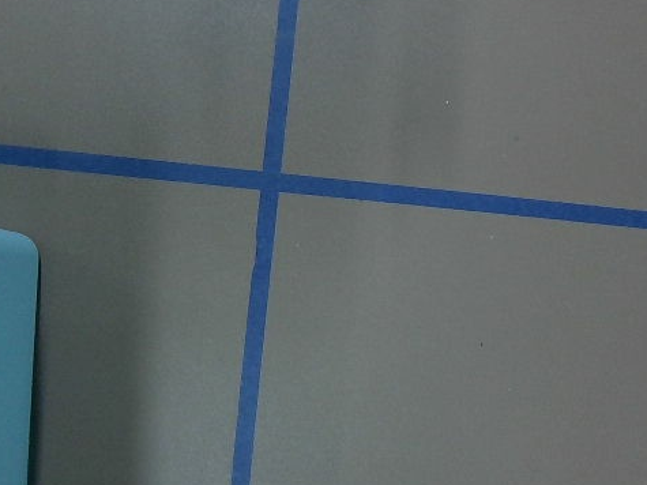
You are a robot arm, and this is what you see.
depth of the point at (147, 222) (m): 0.33
camera-to-point at (311, 40) distance (m): 0.34
the point at (104, 361) depth estimate (m): 0.33
3D dist the point at (363, 87) to the point at (147, 222) (m): 0.14
the point at (443, 316) camera depth (m): 0.36
the point at (600, 255) depth value (m): 0.37
